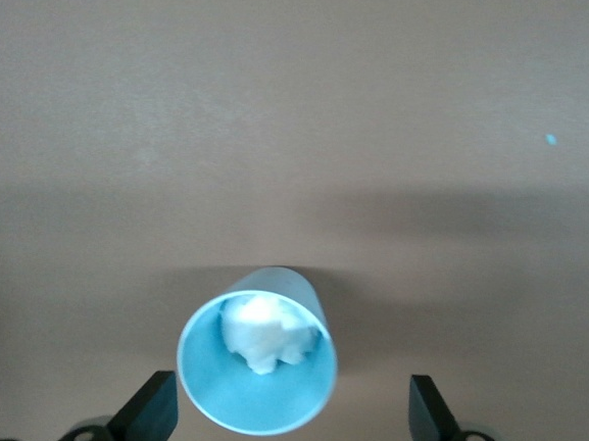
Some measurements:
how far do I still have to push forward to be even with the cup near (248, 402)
The forward offset of the cup near (248, 402) from the gripper's fingertips along the gripper's pointing direction is 50 millimeters.
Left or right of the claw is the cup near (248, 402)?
The lateral correction needed for the cup near (248, 402) is to the left.
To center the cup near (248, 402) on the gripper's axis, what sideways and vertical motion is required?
To line the gripper up with the cup near (248, 402) in its own frame, it should move 28 millimeters to the left and 28 millimeters down.
